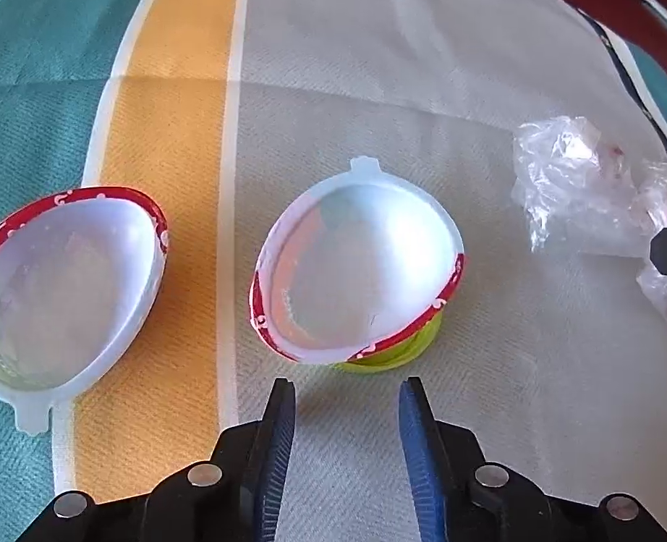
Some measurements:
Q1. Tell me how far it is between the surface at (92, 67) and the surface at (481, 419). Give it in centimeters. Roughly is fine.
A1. 21 centimeters

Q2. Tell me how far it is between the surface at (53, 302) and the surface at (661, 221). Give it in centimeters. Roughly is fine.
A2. 21 centimeters

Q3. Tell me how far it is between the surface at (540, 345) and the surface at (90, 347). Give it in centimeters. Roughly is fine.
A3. 16 centimeters

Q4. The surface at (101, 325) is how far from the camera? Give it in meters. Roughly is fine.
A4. 0.11 meters

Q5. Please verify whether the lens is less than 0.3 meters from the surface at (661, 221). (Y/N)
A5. Y

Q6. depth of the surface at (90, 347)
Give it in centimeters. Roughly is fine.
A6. 11 centimeters

